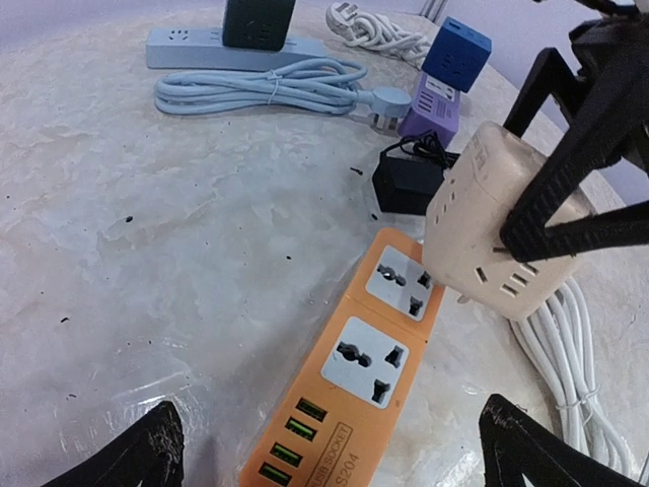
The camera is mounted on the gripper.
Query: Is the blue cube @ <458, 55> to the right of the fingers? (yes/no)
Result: Yes.
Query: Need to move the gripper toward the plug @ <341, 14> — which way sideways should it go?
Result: right
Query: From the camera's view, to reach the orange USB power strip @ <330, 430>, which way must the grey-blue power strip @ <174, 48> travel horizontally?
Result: right
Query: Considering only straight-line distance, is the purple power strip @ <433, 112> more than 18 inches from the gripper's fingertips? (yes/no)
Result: No.
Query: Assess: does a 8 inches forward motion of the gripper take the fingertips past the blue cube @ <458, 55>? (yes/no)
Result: No.
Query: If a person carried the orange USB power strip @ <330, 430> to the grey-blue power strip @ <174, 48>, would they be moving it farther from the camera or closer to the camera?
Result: farther
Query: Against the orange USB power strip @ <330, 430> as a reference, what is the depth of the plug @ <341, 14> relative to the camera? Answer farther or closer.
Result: farther
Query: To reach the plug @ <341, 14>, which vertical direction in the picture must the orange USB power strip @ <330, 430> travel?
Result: up
